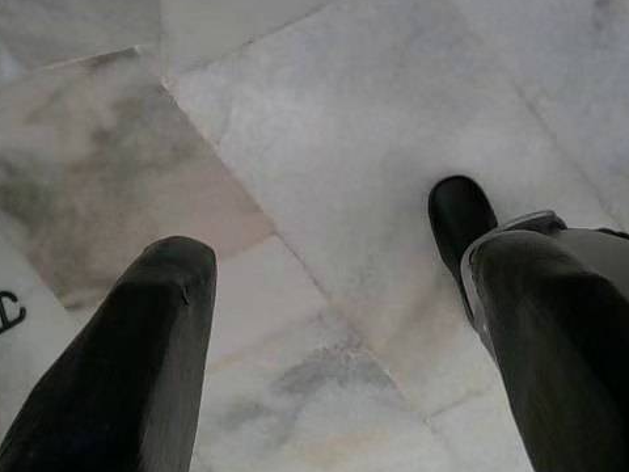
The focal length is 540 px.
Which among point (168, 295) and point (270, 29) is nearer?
point (168, 295)

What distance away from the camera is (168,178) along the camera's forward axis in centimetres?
66.1

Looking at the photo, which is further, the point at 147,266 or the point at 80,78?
the point at 80,78

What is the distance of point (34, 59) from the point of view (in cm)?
66.3

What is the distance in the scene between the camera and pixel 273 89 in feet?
2.050

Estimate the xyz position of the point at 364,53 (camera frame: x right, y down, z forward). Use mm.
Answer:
(58, -211, 606)

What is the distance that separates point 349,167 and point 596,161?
0.277m

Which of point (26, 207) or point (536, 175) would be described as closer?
point (536, 175)

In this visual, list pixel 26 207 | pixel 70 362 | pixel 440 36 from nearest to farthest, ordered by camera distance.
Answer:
pixel 70 362
pixel 440 36
pixel 26 207

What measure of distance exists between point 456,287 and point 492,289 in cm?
55.8

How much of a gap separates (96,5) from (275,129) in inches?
10.61

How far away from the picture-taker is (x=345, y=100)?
61.7cm

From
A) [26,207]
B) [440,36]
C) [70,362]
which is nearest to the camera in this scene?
[70,362]

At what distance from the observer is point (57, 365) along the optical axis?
0.206 ft

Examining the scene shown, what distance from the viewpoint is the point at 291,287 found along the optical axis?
660 millimetres

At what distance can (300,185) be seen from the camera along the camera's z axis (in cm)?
63.9

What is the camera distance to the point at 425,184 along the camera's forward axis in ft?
2.034

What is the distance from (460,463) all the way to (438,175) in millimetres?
357

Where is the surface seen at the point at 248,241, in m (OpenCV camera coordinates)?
(-0.081, 0.007, 0.659)

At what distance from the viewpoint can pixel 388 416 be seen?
667 mm

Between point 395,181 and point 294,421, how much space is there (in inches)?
13.03

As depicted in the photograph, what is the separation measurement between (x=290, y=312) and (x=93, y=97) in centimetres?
36.5

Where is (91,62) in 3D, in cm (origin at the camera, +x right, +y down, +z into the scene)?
(-27.8, -21.6, 65.1)
